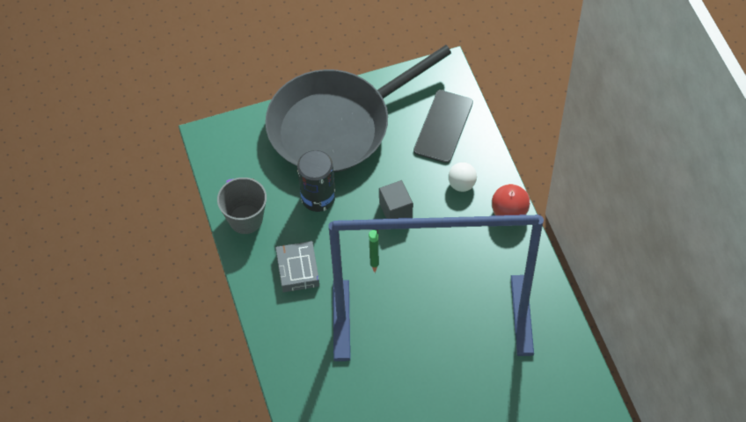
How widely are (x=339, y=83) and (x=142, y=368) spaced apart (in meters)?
1.041

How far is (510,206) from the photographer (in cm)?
256.1

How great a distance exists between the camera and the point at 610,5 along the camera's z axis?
106.58 inches

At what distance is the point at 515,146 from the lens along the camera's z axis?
3716 millimetres

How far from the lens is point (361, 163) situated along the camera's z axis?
2.687 meters

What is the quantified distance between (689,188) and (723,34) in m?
1.441

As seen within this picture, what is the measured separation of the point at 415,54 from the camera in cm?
387.9

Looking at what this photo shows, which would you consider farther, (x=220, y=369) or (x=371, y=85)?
(x=220, y=369)

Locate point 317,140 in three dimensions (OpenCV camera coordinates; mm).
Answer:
(-110, -139, 2712)

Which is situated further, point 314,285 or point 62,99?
point 62,99

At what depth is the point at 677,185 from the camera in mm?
2639

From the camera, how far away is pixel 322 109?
9.019 ft

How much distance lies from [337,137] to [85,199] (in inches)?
46.22

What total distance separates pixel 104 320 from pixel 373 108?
1113mm

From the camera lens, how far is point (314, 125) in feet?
8.957

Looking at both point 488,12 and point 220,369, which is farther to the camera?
point 488,12

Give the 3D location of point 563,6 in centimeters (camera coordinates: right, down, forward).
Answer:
(54.7, -58.7, 395.5)
